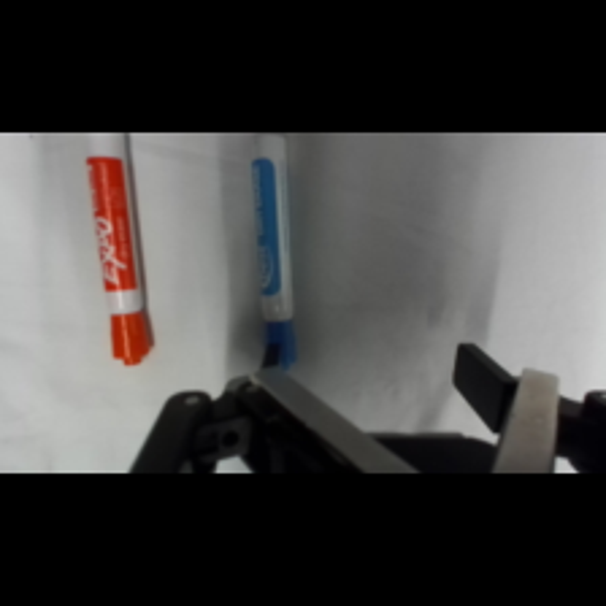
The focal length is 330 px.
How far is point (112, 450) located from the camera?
0.190m

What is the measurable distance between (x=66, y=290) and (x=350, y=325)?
0.158m

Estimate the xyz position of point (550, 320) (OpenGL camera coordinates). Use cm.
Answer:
(15.2, -0.8, -20.2)

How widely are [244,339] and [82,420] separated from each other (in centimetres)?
10.3

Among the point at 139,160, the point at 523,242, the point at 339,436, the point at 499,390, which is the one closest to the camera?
the point at 339,436

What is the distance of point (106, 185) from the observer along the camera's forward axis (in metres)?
0.165

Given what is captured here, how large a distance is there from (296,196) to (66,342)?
0.151 meters

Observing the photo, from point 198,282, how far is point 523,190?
19.5 centimetres

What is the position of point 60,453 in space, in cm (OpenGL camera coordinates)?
(-14.0, -8.4, -18.8)

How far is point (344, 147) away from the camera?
181mm

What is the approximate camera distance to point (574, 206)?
0.195 metres

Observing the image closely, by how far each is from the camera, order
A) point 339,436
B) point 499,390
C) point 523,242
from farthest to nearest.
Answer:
point 523,242
point 499,390
point 339,436

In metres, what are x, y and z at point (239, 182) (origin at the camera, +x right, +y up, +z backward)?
(-0.035, 0.068, -0.179)

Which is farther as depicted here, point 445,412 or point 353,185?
point 445,412

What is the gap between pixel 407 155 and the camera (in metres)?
0.184

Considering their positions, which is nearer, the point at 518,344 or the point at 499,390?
the point at 499,390

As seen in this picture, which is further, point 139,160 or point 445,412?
point 445,412

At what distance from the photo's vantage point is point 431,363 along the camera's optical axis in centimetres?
20.0

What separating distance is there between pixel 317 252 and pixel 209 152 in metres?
0.079

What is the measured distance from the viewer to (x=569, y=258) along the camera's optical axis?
19.8 centimetres

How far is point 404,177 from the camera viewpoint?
0.606 ft

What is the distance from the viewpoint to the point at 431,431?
0.673 feet
